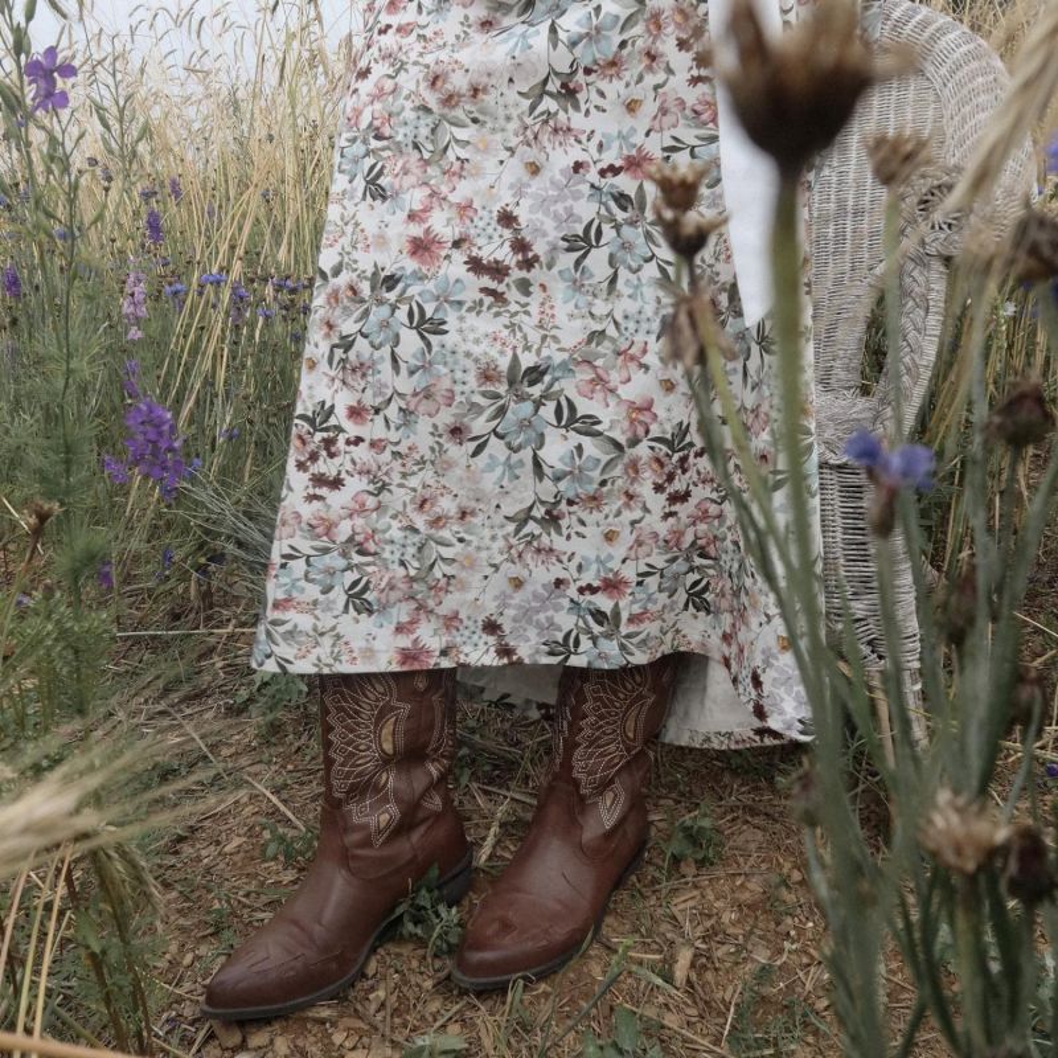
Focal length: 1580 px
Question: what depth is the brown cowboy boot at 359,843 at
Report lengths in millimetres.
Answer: About 1154mm.

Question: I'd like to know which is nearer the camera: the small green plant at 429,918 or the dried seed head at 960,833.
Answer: The dried seed head.

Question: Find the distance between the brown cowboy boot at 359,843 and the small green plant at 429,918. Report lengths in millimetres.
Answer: About 76mm.

